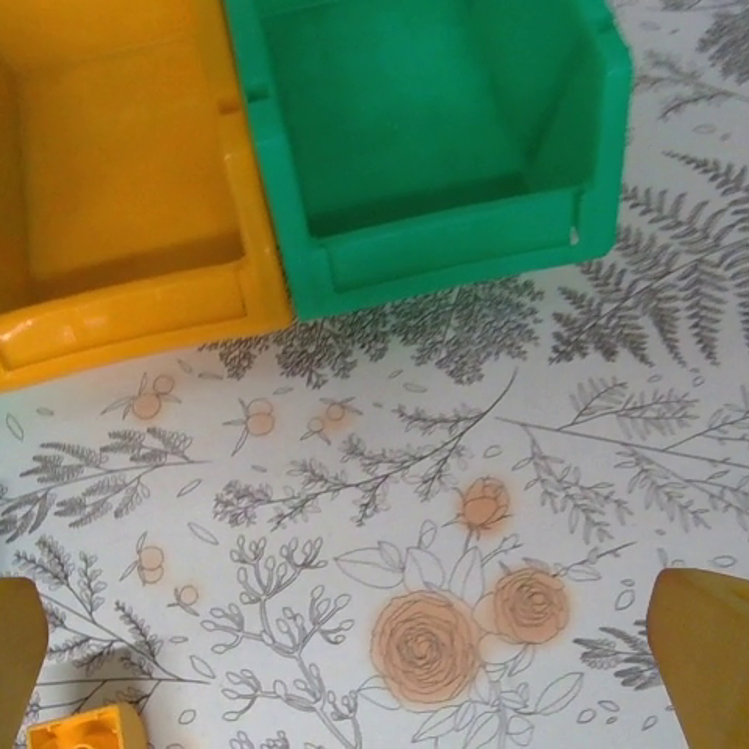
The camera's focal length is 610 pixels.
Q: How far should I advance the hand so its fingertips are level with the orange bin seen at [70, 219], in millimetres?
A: 203 millimetres
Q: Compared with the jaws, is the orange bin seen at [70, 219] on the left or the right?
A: left
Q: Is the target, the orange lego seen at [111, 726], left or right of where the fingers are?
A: left
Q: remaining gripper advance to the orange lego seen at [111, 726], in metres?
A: 0.066 metres
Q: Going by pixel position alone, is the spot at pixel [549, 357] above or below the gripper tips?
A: above
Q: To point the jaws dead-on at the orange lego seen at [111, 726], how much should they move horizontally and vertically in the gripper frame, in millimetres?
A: left: 78 millimetres / down: 124 millimetres
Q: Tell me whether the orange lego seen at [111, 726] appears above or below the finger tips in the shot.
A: below
